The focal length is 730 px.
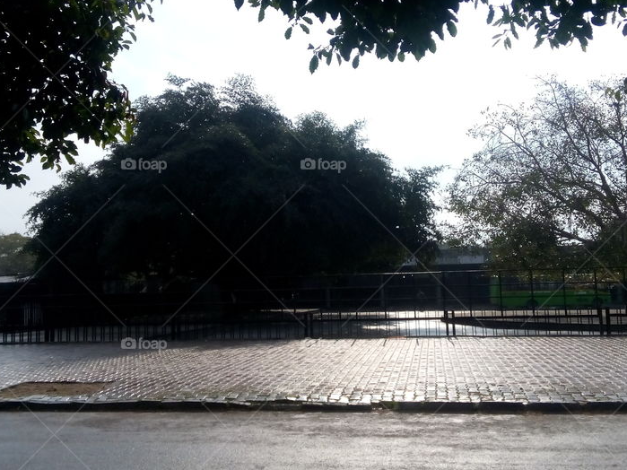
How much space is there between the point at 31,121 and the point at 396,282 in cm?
1404

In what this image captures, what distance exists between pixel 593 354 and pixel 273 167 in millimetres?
15441

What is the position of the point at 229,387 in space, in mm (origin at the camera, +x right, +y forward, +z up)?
(-1339, 11540, -2409)

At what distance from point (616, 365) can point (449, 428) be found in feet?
18.9

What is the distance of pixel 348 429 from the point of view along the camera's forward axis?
28.3ft

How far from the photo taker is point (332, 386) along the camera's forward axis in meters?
11.3

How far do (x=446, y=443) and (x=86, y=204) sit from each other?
2553 cm

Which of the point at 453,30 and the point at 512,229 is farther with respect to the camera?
the point at 512,229

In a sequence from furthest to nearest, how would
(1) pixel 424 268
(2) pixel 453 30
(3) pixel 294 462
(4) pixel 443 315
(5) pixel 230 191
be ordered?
1. (1) pixel 424 268
2. (5) pixel 230 191
3. (4) pixel 443 315
4. (3) pixel 294 462
5. (2) pixel 453 30

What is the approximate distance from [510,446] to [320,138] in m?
23.8

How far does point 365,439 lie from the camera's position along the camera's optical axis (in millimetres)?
8072

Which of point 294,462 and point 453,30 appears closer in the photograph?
point 453,30

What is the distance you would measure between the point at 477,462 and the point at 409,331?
14301 millimetres

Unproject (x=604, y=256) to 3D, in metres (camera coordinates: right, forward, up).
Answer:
(10.05, 25.21, -0.72)

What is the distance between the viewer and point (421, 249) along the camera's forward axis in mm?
36239

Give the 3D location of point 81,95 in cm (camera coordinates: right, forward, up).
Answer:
(-285, 884, 171)

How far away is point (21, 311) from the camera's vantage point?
72.1 feet

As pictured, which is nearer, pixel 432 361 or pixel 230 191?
pixel 432 361

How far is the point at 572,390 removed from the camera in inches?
408

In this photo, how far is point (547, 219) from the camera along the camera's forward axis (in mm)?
26476

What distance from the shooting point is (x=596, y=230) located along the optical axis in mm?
26238

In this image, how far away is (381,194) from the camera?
3042 cm

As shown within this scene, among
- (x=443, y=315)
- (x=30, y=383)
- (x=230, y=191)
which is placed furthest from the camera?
(x=230, y=191)
